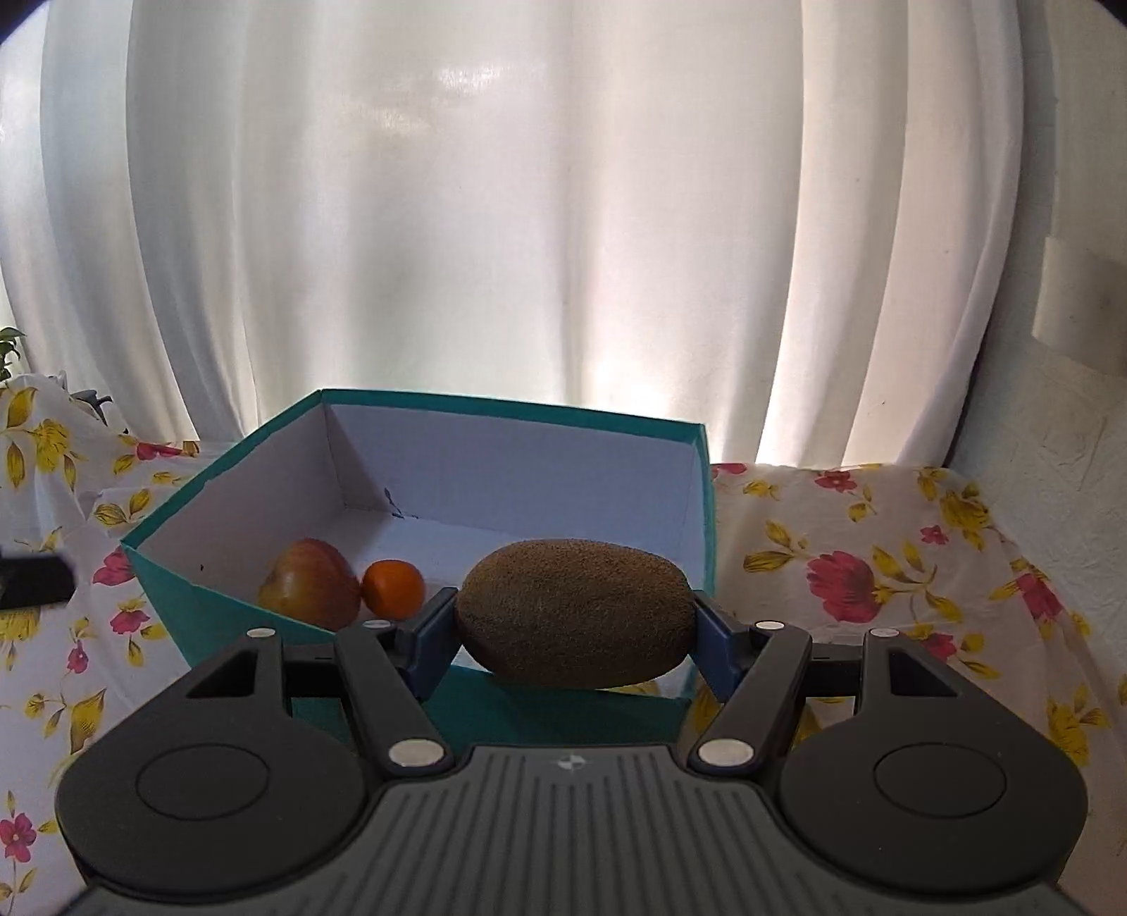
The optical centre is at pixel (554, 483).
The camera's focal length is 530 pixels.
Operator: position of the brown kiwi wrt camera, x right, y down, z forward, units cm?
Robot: [0.1, 3.1, 11.4]
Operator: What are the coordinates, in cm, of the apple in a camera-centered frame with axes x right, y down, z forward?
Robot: [-14.2, 6.1, 25.8]
